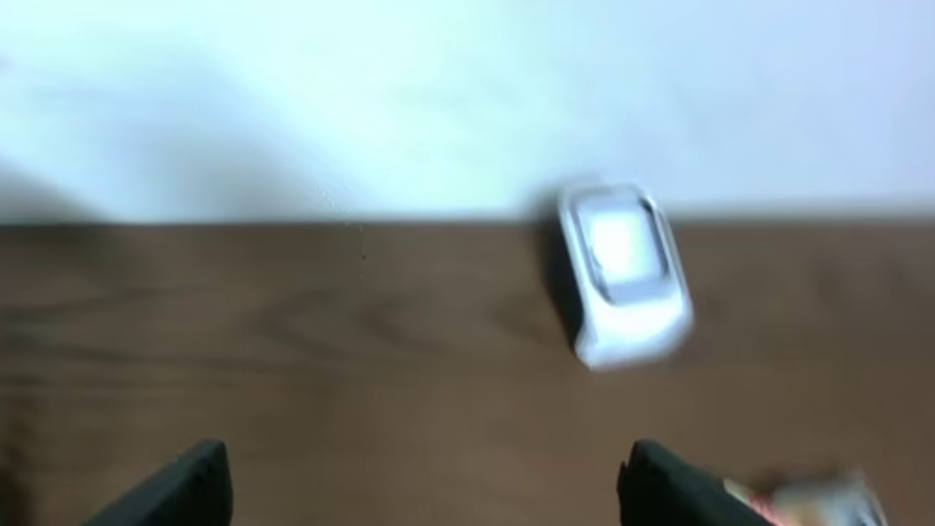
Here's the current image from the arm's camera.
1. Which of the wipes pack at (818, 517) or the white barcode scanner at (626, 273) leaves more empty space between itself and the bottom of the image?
The white barcode scanner.
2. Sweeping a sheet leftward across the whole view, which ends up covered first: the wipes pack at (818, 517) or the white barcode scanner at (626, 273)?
The wipes pack.
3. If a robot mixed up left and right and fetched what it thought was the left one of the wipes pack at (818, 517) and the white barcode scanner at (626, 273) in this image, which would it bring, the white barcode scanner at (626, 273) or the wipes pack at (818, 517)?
The wipes pack.
